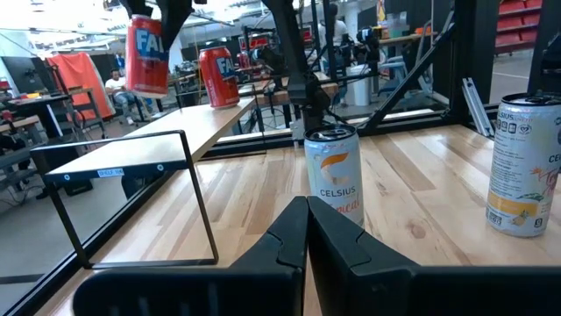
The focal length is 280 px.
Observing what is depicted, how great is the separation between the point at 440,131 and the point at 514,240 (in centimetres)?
41.6

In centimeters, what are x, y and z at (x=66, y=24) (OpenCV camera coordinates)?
(-294.8, -185.7, 382.6)

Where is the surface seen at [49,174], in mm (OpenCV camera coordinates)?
(-293, 17, 354)

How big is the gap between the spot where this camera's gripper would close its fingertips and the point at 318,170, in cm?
18.9

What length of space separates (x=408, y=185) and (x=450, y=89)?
36.8 centimetres

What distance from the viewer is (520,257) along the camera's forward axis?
29.9cm

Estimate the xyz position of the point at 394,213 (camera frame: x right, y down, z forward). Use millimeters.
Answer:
(162, 77, 410)

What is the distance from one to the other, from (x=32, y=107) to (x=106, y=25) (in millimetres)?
1470

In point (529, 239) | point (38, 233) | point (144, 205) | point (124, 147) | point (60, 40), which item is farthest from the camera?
point (60, 40)

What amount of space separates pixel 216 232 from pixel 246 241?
0.061 meters

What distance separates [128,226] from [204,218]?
0.235 metres

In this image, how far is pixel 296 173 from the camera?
59.9 centimetres

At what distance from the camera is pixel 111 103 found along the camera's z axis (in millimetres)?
3882

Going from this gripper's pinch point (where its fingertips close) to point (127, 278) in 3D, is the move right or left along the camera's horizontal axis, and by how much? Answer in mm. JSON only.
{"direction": "left", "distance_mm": 29}

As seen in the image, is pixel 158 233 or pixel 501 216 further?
pixel 158 233

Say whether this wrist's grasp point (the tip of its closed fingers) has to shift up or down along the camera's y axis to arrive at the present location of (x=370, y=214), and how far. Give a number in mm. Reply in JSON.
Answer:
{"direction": "down", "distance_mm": 60}

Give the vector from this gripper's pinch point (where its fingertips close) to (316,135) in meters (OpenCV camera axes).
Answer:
(0.026, -0.046, 0.196)

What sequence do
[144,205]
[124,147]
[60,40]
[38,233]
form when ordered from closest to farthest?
[124,147] → [144,205] → [38,233] → [60,40]

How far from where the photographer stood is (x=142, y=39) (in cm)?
42.5

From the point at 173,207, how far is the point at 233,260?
22.3 cm

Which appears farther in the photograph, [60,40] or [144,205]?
[60,40]

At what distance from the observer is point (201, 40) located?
11.533ft

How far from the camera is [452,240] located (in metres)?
0.339

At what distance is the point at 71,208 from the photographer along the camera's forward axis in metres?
2.797

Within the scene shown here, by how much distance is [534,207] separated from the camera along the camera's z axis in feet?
1.000

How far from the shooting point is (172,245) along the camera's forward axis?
0.425m

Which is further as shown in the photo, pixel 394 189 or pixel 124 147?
pixel 394 189
